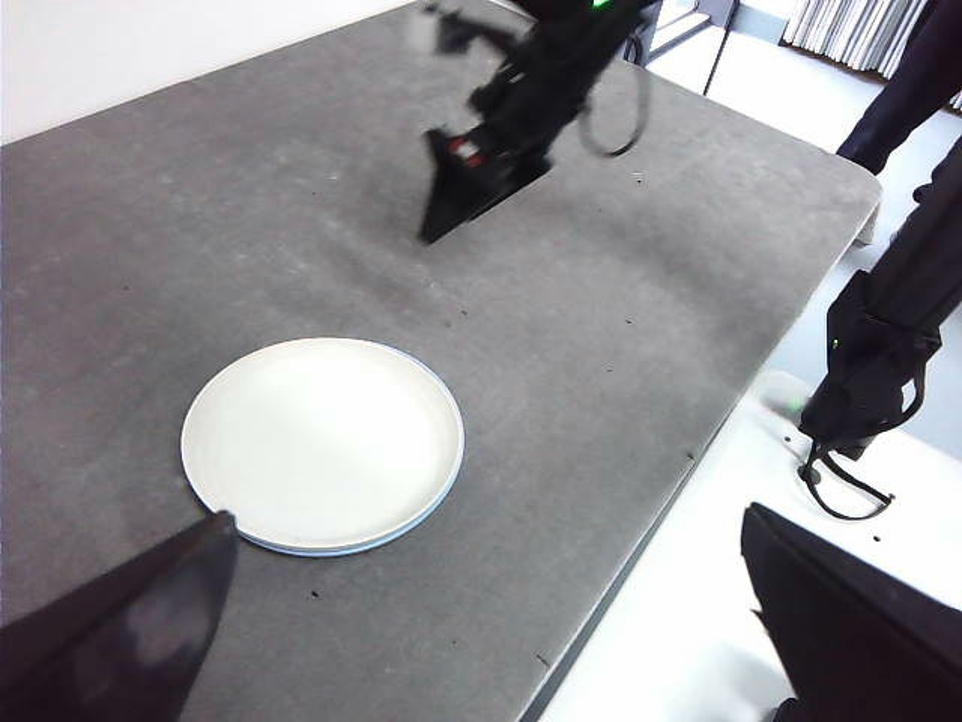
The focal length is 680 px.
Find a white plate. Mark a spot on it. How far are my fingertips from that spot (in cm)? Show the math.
Where the fingertips would meet: at (498, 525), depth ≈ 12.3 cm
White plate: at (325, 442), depth ≈ 54.3 cm
Ahead = object depth − fingertip depth = 54.3 − 12.3 = 42.0 cm
Right of the fingertips ≈ -13.4 cm
Down from the fingertips ≈ 3.5 cm
Total distance = √(ahead² + right² + down²) = √(42.0² + (-13.4)² + 3.5²) = 44.2 cm
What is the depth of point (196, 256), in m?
0.67
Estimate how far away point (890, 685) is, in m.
0.08
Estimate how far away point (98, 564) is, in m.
0.46
